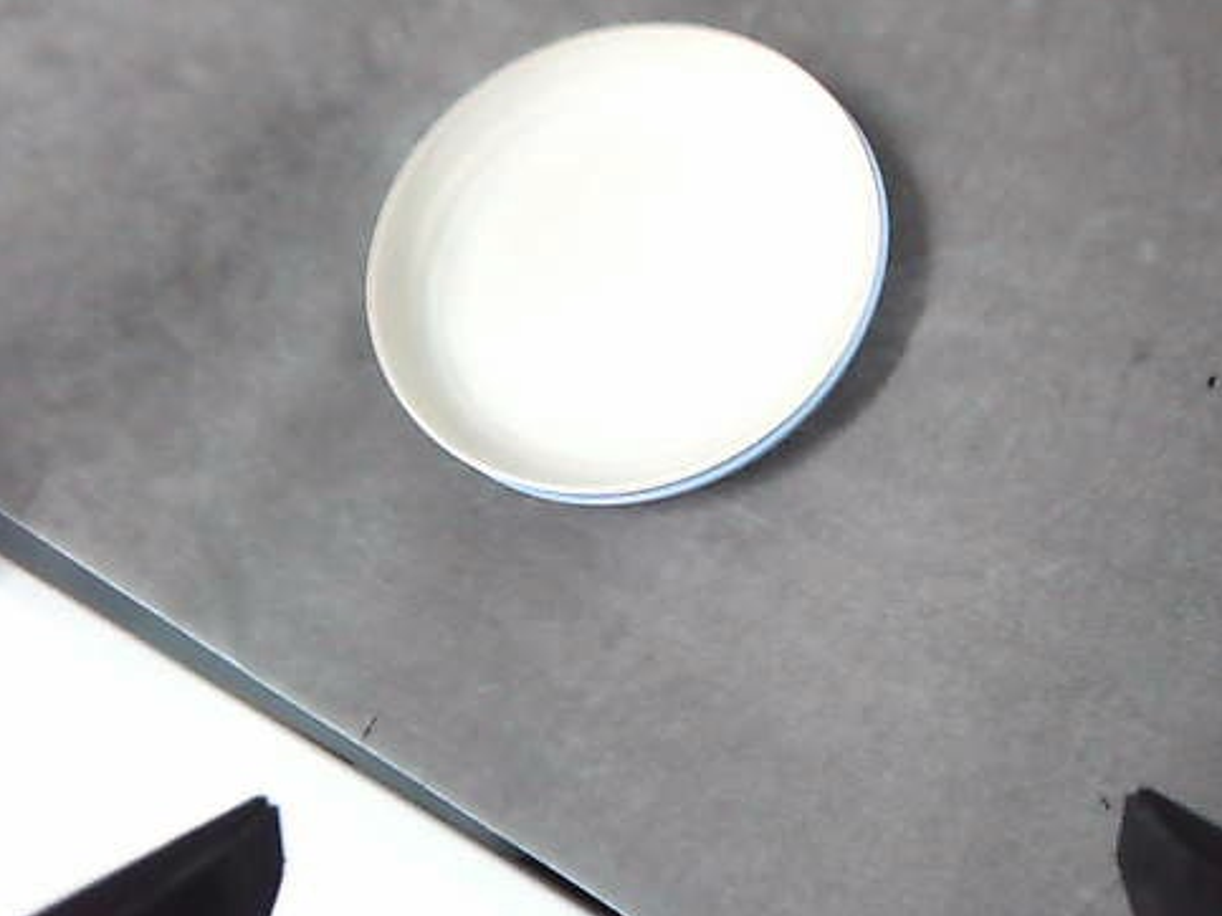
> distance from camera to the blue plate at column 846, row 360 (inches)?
approximately 15.8 in
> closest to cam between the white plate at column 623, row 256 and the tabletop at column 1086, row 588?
the tabletop
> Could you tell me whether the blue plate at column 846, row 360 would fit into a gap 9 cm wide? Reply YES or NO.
NO
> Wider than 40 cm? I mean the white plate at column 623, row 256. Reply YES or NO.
NO
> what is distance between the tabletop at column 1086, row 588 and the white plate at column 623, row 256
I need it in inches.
approximately 8.8 in
